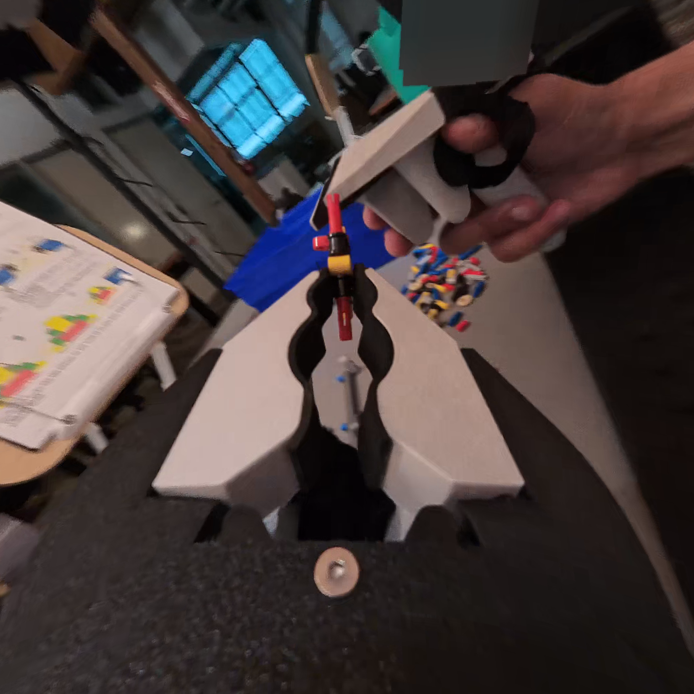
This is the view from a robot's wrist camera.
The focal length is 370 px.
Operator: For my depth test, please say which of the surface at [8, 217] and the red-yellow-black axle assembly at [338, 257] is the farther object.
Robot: surface at [8, 217]
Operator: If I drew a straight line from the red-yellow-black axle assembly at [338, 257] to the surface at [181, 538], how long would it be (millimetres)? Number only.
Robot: 96
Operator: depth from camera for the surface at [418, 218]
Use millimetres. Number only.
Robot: 202
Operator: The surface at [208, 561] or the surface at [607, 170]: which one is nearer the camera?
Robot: surface at [208, 561]
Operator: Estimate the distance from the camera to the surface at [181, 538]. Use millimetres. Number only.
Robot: 59
